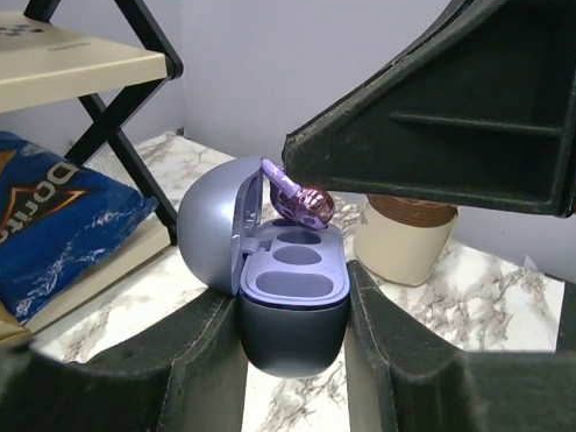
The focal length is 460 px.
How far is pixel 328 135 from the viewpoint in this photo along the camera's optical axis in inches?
5.29

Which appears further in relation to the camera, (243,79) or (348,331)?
(243,79)

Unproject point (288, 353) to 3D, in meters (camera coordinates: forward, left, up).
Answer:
(0.105, 0.000, -0.032)

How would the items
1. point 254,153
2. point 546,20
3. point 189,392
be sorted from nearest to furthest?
point 189,392, point 546,20, point 254,153

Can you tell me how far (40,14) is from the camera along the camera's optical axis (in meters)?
0.53

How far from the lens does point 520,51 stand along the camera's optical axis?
0.419ft

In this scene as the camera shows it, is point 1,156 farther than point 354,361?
Yes

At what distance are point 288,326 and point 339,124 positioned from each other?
0.06 meters

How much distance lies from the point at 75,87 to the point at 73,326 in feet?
0.74

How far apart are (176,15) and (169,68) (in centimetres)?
40.5

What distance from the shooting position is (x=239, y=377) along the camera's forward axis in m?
0.12

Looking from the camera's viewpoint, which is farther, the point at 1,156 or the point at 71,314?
the point at 1,156

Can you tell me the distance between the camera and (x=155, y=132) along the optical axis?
0.86m

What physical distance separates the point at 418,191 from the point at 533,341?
43.7 cm

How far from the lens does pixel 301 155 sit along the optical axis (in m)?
0.14

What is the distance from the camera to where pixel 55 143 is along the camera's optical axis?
686 mm

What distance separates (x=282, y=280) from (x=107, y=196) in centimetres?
40.9

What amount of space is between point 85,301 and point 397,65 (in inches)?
17.36

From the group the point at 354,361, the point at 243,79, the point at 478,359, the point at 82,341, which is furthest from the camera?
the point at 243,79

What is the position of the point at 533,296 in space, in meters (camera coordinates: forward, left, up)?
(0.548, -0.307, -0.100)

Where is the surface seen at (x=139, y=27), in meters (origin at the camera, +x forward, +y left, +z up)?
(0.467, 0.150, 0.190)

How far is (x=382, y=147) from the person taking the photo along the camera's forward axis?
0.14 metres

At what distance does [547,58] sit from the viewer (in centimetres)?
12.7
